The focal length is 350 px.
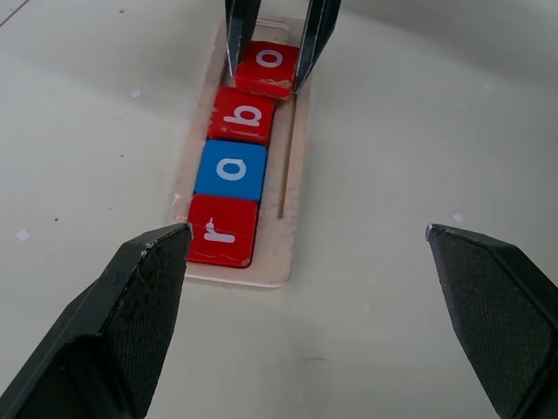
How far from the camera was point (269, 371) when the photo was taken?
13.7 centimetres

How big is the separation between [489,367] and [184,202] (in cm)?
13.1

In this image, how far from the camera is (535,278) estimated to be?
2.61 inches

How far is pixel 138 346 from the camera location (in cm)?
6.6

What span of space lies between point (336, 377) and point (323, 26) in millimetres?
159

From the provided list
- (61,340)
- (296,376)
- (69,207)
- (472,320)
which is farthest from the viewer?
(69,207)

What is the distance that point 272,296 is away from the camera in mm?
150

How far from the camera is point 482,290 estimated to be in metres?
0.076

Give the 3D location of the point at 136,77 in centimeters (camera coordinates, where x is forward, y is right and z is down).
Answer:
(19.6, -8.2, -7.7)

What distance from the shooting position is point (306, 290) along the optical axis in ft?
0.499

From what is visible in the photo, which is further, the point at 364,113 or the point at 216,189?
the point at 364,113

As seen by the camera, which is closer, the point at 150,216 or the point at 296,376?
the point at 296,376

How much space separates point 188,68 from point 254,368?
0.166m

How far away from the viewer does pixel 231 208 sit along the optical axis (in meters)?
0.155

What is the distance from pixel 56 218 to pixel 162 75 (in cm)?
9.8

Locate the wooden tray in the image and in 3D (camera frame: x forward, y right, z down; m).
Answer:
[276,255], at (0.153, -0.001, 0.020)

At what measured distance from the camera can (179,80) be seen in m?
0.197

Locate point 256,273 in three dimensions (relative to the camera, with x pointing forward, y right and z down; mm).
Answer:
(149, -9, 27)
